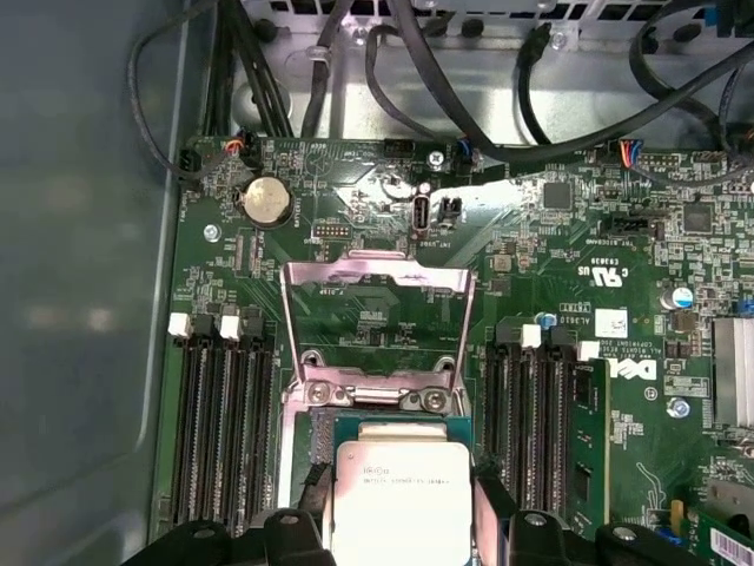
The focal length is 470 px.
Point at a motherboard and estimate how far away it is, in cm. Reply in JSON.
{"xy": [606, 291], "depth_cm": 19.3}
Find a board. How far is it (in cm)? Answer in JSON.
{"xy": [574, 241], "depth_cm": 19.6}
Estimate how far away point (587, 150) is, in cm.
20.0
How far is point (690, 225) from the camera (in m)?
0.19
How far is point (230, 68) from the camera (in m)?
0.23
